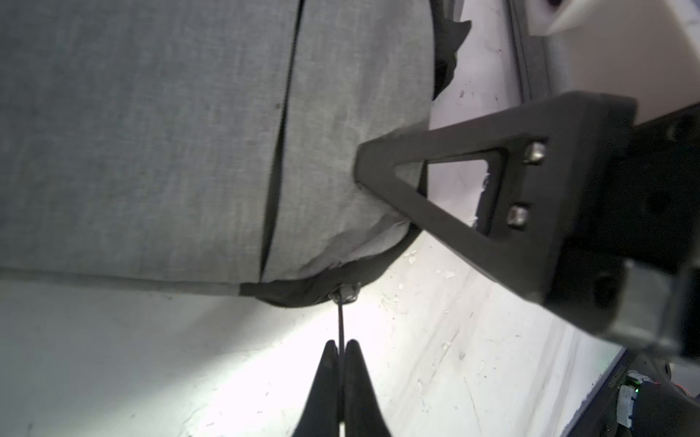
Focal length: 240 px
farther target (point column 310, row 27, point column 400, row 243):
point column 400, row 243
farther target (point column 424, row 357, point column 260, row 222):
point column 424, row 357
farther target (point column 400, row 369, point column 337, row 56):
point column 400, row 369
depth of point column 238, row 224:
0.093 m
real distance point column 260, row 222 to point column 400, row 369:
0.133 m
measured distance point column 238, row 224 to point column 310, row 27:
0.085 m
point column 400, row 243 ↔ point column 424, row 357 distance:
0.082 m
